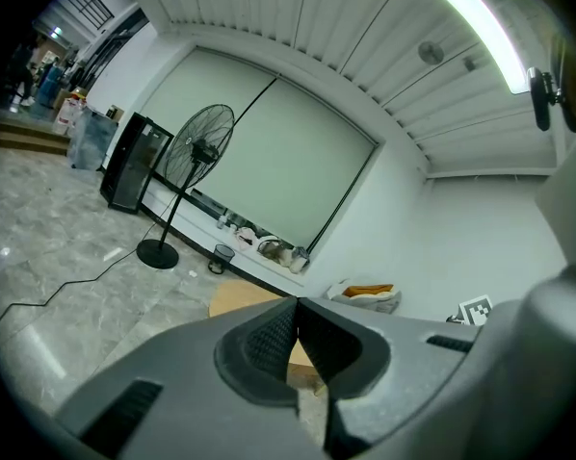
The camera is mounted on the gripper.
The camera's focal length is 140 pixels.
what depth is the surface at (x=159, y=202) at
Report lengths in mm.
It's 1364 millimetres away.
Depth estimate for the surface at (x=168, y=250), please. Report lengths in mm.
Around 1155 millimetres.
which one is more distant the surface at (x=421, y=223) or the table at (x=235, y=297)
My answer is the surface at (x=421, y=223).
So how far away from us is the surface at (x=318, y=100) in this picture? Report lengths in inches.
59.8 inches from the camera.
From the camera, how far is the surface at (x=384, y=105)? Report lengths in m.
Close to 1.293 metres.
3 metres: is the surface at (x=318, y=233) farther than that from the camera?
nope
